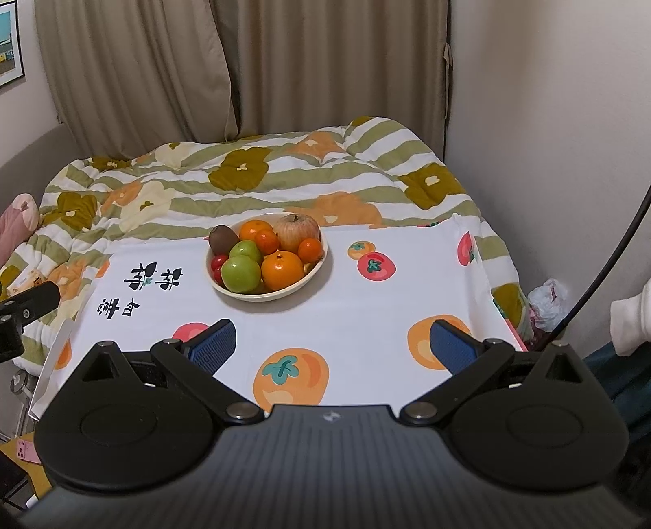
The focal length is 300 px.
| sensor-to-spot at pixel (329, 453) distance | 5 cm |
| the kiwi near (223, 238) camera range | 47 cm |
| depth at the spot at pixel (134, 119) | 129 cm |
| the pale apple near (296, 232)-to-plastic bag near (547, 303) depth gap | 23 cm |
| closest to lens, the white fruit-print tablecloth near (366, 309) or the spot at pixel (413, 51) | the white fruit-print tablecloth near (366, 309) |
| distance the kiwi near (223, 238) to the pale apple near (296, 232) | 12 cm |
